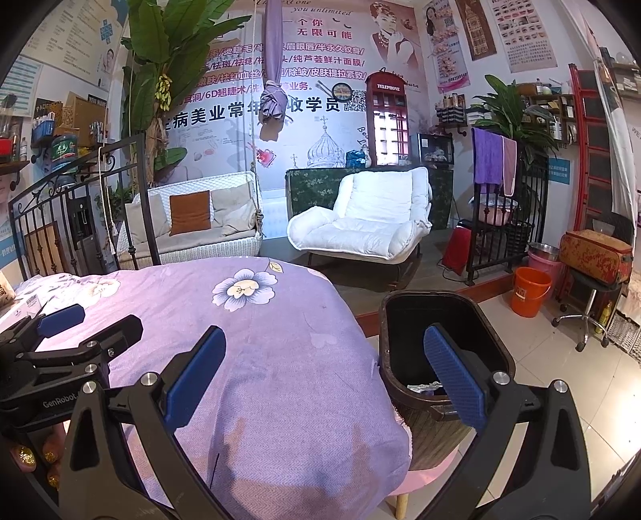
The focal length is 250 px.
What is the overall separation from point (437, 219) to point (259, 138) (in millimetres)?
2199

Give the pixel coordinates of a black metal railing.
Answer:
(80, 223)

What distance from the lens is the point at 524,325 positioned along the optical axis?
3.666 feet

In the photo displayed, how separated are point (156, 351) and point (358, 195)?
187.9 cm

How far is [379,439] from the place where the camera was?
180mm

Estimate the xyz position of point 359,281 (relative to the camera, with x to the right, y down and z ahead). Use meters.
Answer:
(0.218, 0.139, 1.560)

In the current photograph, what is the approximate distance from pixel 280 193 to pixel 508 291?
2.42 metres

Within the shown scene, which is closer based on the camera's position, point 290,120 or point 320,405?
point 320,405

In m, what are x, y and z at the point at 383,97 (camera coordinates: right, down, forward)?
(0.699, -1.924, 2.402)

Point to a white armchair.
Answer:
[360, 220]

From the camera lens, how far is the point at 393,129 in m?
2.58

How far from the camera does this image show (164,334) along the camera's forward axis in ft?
1.10

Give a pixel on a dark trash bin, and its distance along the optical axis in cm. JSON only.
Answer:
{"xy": [408, 340], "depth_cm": 51.9}

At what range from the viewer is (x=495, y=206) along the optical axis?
50.12 inches

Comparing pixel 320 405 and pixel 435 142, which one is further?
pixel 435 142

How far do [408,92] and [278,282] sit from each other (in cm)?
323.0

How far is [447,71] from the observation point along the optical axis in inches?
82.14

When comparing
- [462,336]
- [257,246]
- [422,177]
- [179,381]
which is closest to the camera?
[179,381]

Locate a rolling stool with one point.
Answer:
(589, 303)

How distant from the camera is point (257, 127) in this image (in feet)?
7.65

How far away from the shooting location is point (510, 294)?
4.785 ft

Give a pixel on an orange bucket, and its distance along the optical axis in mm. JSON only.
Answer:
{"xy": [531, 289], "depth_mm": 1123}
